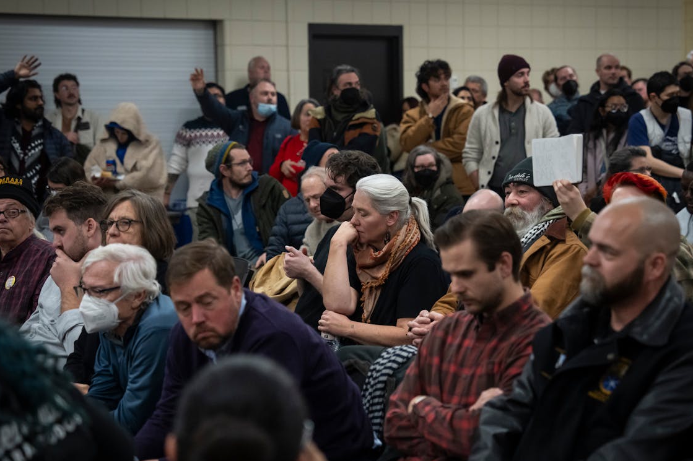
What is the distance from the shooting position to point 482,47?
1030 cm

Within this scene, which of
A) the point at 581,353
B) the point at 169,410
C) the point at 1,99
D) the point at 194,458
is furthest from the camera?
the point at 1,99

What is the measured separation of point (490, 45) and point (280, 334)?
803cm

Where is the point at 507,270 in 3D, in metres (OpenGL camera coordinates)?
(0.45, -0.11, -2.73)

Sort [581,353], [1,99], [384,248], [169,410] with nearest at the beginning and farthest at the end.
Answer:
1. [581,353]
2. [169,410]
3. [384,248]
4. [1,99]

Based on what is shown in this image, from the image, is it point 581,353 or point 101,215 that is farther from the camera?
point 101,215

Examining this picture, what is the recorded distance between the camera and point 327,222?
5140 millimetres

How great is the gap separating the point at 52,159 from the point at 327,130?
2078mm

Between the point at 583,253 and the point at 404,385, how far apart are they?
3.58ft

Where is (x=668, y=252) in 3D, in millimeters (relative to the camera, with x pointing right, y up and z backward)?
(786, -53, -2396)

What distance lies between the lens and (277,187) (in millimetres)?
6266

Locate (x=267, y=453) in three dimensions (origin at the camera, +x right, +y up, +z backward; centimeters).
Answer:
(-11, -32, -142)

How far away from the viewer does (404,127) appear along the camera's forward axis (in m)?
7.46

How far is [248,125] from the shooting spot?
320 inches

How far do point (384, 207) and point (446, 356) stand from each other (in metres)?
1.34

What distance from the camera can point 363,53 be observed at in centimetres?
993

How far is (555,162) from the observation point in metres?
3.91

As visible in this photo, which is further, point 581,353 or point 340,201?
point 340,201

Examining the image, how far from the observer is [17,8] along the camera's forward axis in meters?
8.60

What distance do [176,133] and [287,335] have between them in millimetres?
6658

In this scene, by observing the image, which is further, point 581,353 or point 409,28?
point 409,28

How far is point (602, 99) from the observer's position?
7.29 metres

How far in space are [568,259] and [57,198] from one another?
228 cm
